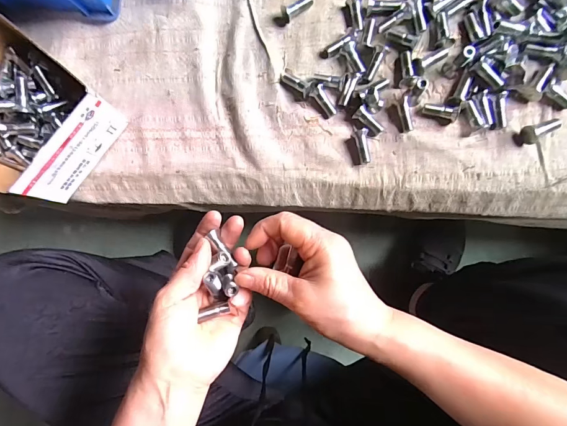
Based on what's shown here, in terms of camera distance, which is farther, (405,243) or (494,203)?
(405,243)

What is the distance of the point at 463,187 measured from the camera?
39.0cm

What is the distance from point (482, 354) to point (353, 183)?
207mm

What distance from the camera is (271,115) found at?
405 mm

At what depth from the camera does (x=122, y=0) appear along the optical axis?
16.82 inches

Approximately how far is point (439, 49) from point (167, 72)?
0.305 metres

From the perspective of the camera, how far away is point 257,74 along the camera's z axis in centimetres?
41.2

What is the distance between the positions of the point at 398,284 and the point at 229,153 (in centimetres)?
42.2

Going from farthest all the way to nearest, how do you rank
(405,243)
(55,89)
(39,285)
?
(405,243) > (55,89) > (39,285)

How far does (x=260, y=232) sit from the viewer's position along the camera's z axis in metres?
0.266

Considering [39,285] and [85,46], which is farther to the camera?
[85,46]

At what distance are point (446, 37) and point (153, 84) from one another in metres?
0.329

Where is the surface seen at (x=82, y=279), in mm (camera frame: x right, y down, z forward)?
(-221, 74, 364)

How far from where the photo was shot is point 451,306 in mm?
460

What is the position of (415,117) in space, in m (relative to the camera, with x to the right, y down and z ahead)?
(0.143, -0.103, 0.395)

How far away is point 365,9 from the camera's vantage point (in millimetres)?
405

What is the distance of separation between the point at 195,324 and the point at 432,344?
0.562 ft

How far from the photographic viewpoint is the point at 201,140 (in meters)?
0.410

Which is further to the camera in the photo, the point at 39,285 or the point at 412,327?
the point at 39,285

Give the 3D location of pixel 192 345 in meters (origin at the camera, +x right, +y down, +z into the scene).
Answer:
(-0.069, 0.100, 0.249)

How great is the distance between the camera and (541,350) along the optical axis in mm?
323

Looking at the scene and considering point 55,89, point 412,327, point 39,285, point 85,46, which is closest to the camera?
point 412,327

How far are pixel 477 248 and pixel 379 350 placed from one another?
1.732 ft
